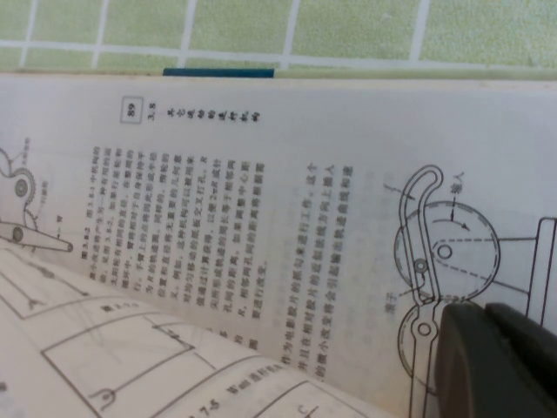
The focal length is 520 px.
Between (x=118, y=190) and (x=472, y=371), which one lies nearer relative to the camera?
(x=472, y=371)

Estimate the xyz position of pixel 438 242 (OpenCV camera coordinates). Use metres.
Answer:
(0.044, 0.008, 0.142)

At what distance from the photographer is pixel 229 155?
0.584ft

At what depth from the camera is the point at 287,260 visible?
0.165 metres

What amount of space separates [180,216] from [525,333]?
0.401 ft

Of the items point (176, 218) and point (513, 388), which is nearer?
point (513, 388)

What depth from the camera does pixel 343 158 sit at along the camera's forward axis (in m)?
0.157

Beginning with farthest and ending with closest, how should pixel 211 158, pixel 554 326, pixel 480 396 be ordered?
pixel 211 158, pixel 554 326, pixel 480 396

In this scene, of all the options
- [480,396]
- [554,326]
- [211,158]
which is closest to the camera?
[480,396]

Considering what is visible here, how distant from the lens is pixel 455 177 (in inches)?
5.64

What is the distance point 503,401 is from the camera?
0.075 metres

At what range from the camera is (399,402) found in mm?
138

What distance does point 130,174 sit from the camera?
199mm

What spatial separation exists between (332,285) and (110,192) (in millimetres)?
98

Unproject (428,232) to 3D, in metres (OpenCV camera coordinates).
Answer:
(0.042, 0.005, 0.144)

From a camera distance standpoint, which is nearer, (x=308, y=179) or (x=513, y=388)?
(x=513, y=388)

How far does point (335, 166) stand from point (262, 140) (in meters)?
0.028

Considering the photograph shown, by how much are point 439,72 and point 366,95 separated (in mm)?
22

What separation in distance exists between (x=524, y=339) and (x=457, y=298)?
0.146 ft

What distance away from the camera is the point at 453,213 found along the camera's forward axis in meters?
0.142

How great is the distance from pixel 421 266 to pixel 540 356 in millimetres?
56

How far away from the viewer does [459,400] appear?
97mm

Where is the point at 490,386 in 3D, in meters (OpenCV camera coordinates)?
(0.032, 0.026, 0.079)
